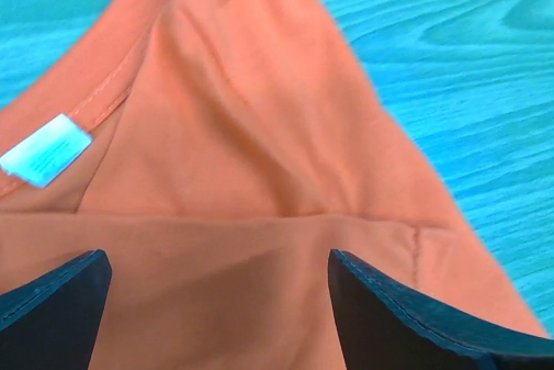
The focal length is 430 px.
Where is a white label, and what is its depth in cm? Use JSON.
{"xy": [42, 156], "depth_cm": 16.1}
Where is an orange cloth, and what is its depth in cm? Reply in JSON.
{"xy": [247, 155], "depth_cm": 18.0}
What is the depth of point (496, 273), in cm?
20.0
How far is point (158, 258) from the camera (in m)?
0.172
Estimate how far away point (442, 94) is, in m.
0.197
